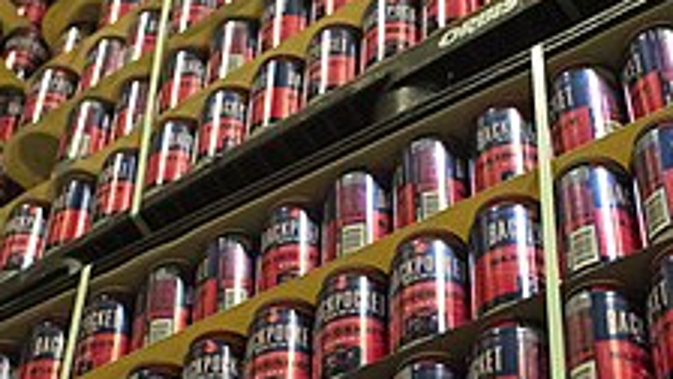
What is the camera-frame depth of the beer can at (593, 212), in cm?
224.0
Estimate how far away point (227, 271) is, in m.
2.78
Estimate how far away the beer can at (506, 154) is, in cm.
251.0
